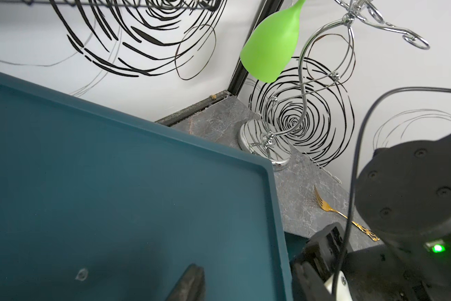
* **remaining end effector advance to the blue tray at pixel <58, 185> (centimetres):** 3.6
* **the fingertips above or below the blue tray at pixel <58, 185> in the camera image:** below
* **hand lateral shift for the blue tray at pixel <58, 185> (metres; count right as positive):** -0.099
